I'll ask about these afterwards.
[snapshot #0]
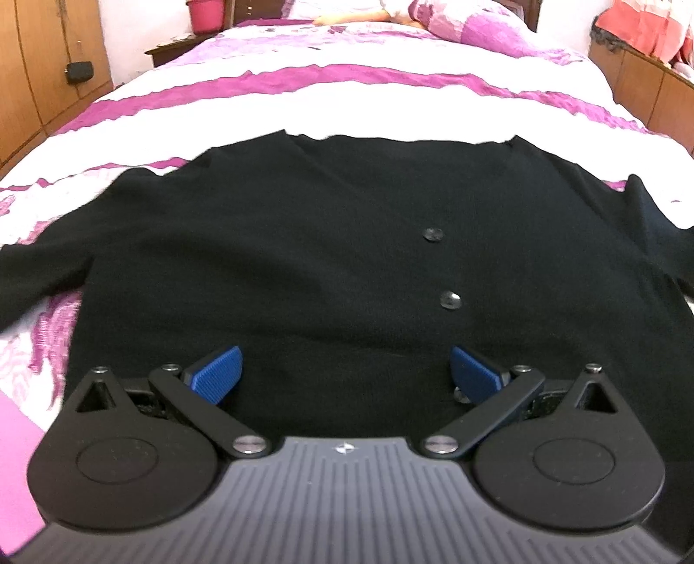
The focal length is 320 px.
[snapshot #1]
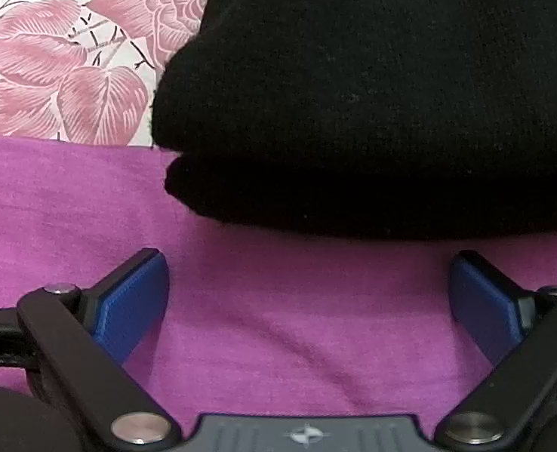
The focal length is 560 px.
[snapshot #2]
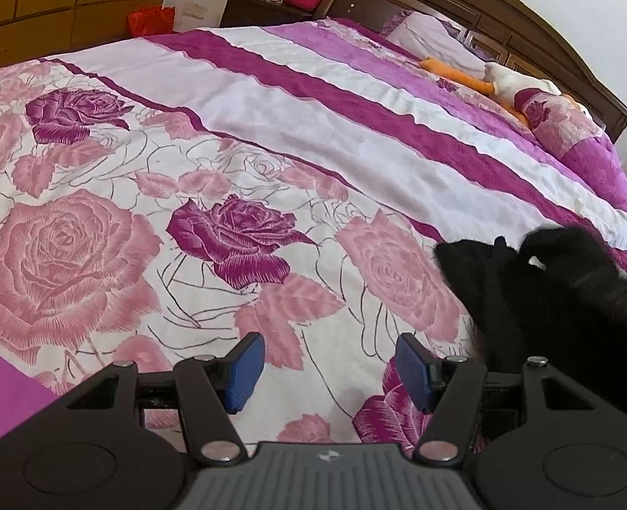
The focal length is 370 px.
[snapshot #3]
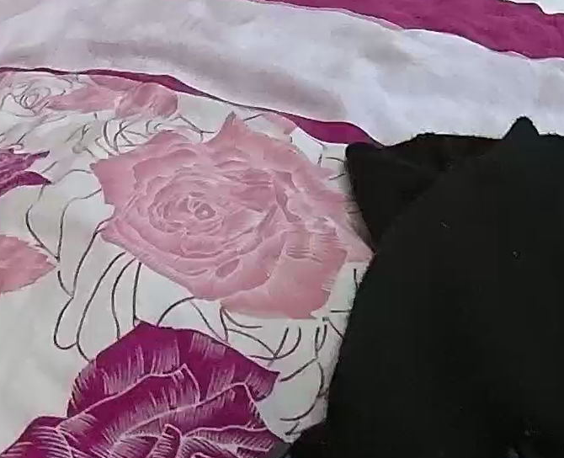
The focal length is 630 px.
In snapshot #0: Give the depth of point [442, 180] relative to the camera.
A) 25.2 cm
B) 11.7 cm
A

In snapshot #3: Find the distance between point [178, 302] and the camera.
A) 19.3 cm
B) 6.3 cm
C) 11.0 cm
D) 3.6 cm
A

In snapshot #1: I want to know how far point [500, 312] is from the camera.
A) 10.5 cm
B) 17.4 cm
A

